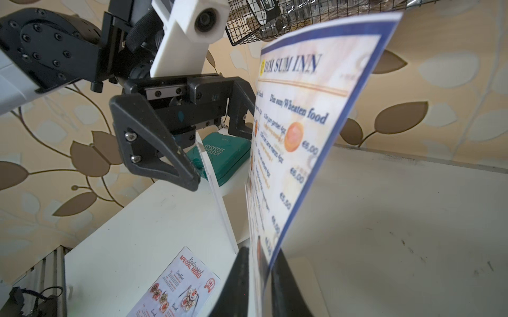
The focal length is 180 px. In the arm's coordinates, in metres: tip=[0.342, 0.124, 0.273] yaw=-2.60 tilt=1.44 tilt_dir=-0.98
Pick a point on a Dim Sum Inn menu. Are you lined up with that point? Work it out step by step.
Dim Sum Inn menu: at (302, 137)
Spot straight below the gripper: (259, 256)
Gap right in the image ≈ 0.034 m
Gap up in the image ≈ 0.005 m
Image right, in the arm's axes = (cos(yaw), sin(yaw)) = (cos(-2.60), sin(-2.60)) = (-0.857, -0.516)
Image up, in the arm's axes = (-sin(yaw), cos(yaw)) = (0.516, -0.857)
Move = gap right × image right + gap up × image up = 0.034 × (-0.857, -0.516) + 0.005 × (0.516, -0.857) = (-0.027, -0.022) m
New position = tip + move = (0.342, 0.124) + (-0.027, -0.022) = (0.315, 0.102) m
Length of the move = √((-0.027)² + (-0.022)²) = 0.035 m
Lined up (within 0.02 m)? 0.035 ≥ 0.02, so no
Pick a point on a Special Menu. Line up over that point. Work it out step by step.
Special Menu: at (178, 285)
Spot straight below the gripper: (259, 256)
Gap right in the image ≈ -0.267 m
Gap up in the image ≈ 0.113 m, after correcting for the viewing angle (in raw pixels, the point is below the landing spot)
Image right, in the arm's axes = (cos(yaw), sin(yaw)) = (cos(-2.60), sin(-2.60)) = (-0.857, -0.516)
Image up, in the arm's axes = (-sin(yaw), cos(yaw)) = (0.516, -0.857)
Move = gap right × image right + gap up × image up = -0.267 × (-0.857, -0.516) + 0.113 × (0.516, -0.857) = (0.287, 0.041) m
New position = tip + move = (0.342, 0.124) + (0.287, 0.041) = (0.629, 0.165) m
Length of the move = √(0.287² + 0.041²) = 0.290 m
Lined up before the move (within 0.02 m)? 0.290 ≥ 0.02, so no
